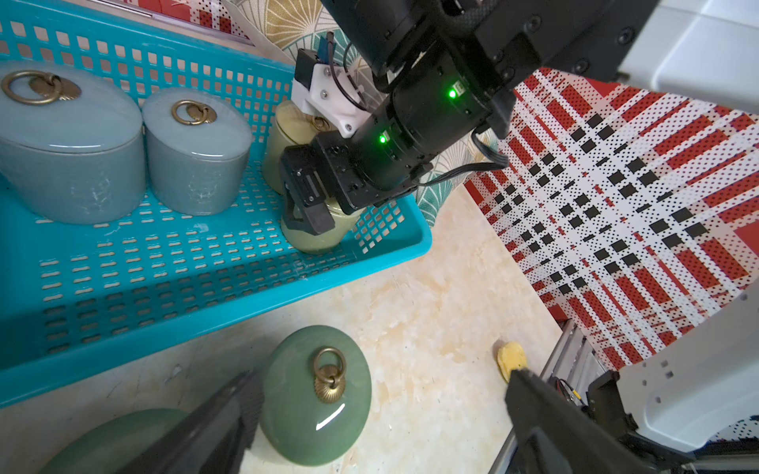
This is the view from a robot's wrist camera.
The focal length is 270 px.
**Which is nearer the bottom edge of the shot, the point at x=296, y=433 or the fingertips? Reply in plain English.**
The point at x=296, y=433 is nearer the bottom of the shot than the fingertips.

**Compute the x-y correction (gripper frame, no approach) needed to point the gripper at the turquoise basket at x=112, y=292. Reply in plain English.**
It's 216 mm left and 46 mm down in the gripper's frame.

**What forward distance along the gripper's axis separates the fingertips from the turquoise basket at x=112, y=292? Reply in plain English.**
107 mm along the approach axis.

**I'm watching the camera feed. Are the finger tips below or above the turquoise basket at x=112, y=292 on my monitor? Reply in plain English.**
The finger tips appear below the turquoise basket at x=112, y=292 in the picture.

